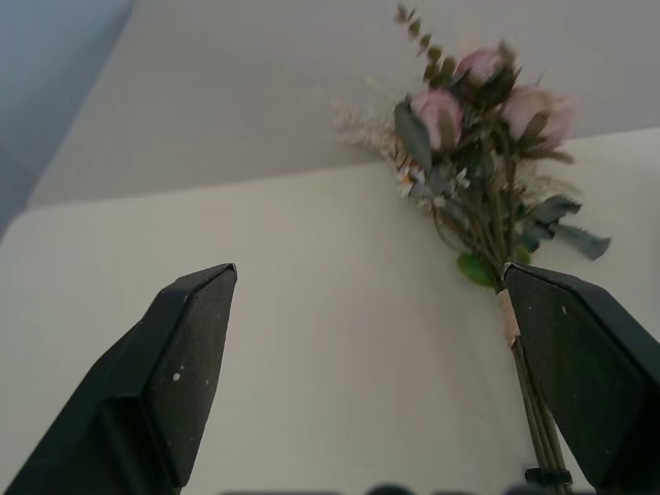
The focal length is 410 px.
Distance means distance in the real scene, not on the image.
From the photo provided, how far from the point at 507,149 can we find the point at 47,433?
0.26 meters

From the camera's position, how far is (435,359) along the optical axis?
22.3cm

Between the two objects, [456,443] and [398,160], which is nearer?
[456,443]

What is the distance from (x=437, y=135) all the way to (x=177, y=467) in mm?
217

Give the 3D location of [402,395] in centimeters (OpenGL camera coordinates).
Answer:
(3.9, -7.7, -21.5)

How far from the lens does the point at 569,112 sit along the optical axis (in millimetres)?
232

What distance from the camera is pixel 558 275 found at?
84 millimetres

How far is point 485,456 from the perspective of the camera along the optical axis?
0.19 meters

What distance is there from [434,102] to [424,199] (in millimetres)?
57

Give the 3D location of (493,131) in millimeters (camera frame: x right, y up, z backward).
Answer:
(100, 73, -245)

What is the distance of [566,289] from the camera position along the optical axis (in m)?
0.08

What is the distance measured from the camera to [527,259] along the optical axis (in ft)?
0.79

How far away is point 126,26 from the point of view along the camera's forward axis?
23.16 inches

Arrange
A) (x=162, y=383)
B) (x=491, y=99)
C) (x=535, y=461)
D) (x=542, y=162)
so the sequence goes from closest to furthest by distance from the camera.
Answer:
(x=162, y=383) < (x=535, y=461) < (x=491, y=99) < (x=542, y=162)

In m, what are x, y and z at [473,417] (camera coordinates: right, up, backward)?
(0.073, -0.084, -0.202)

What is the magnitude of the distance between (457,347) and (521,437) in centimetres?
5.3

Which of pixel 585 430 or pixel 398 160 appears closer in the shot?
pixel 585 430

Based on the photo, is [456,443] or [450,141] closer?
[456,443]

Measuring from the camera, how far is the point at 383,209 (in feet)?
0.95

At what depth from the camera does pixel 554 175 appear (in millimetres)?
276

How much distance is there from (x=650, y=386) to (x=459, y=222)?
0.19m

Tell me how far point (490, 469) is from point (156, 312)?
18.2 cm

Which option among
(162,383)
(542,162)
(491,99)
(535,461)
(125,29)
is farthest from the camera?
(125,29)
